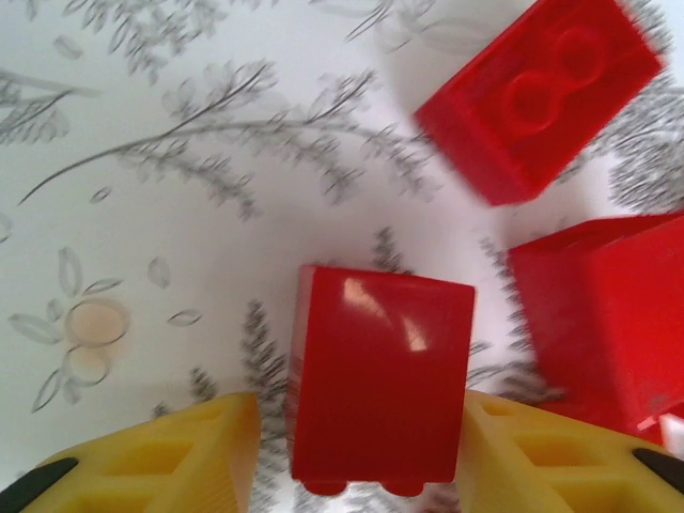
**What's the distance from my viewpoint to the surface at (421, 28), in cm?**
10.9 cm.

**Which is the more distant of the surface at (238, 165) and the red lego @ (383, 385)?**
The surface at (238, 165).

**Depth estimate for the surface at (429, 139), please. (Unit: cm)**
11.0 cm.

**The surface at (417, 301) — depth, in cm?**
7.8 cm.

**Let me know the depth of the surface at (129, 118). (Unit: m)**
0.097 m.

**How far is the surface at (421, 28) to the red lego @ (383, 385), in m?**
0.091 m.

